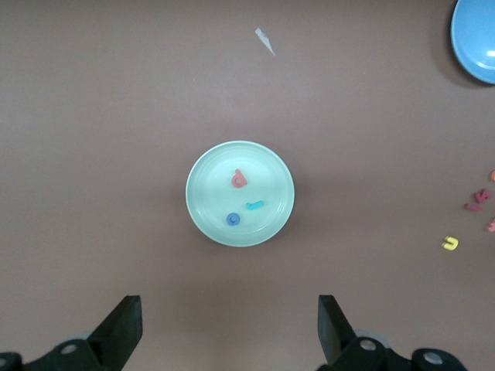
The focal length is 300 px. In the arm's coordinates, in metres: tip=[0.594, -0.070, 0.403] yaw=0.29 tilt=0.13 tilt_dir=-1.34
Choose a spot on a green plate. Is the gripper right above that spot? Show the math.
Green plate: pixel (240, 187)
Going straight down, the gripper lands at: (246, 175)
Offset right in the picture ≈ -0.012 m
Offset up in the picture ≈ -0.022 m
Picture right, in the arm's axes = (cos(yaw), sin(yaw)) = (cos(0.29), sin(0.29)) = (0.958, 0.286)
Picture up, in the arm's axes = (-sin(yaw), cos(yaw)) = (-0.286, 0.958)
Move = offset right × picture right + offset up × picture up = -0.012 × (0.958, 0.286) + (-0.022) × (-0.286, 0.958) = (-0.005, -0.025) m
New position = tip + move = (0.594, -0.070) + (-0.005, -0.025) = (0.589, -0.095) m
Length of the move = √((-0.005)² + (-0.025)²) = 0.025 m
Lined up (within 0.02 m)? 0.025 ≥ 0.02, so no
